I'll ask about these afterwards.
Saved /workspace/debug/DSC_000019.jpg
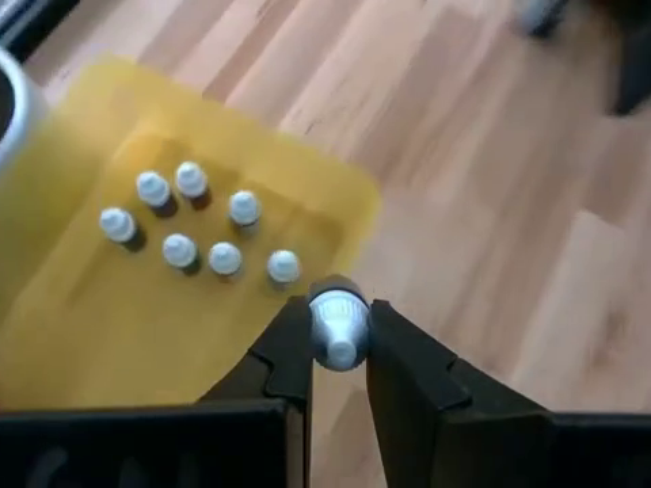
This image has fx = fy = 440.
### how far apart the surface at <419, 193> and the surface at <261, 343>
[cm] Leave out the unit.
26.3

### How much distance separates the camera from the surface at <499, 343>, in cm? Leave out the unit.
29.9

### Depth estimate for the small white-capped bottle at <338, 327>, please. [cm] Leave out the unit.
9.6

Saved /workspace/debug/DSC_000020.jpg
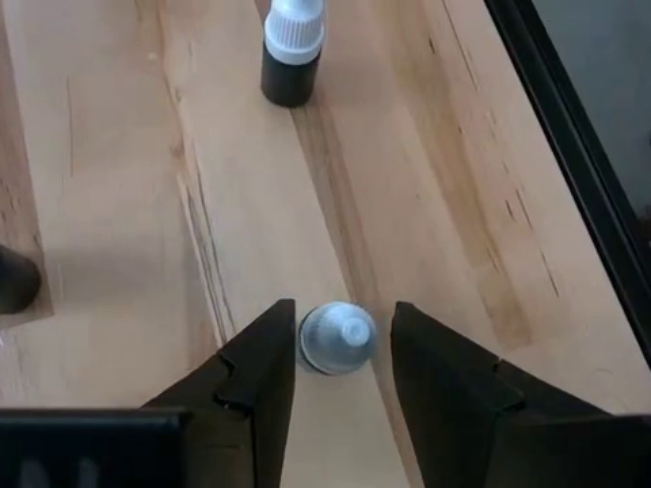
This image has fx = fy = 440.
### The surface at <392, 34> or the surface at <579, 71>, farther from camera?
surface at <579, 71>

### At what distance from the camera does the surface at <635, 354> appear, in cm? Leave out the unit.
15.8

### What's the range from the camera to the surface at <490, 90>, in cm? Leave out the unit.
17.9

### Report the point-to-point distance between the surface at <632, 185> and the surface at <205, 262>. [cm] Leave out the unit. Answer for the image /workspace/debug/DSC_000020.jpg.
133.4

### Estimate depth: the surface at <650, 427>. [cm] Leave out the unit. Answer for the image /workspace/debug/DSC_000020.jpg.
3.7

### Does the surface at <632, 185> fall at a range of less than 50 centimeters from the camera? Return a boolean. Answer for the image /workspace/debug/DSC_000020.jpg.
false

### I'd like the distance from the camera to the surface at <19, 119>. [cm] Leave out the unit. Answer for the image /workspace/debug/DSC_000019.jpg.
22.4

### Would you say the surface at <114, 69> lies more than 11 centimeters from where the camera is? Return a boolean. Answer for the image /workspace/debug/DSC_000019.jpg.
true

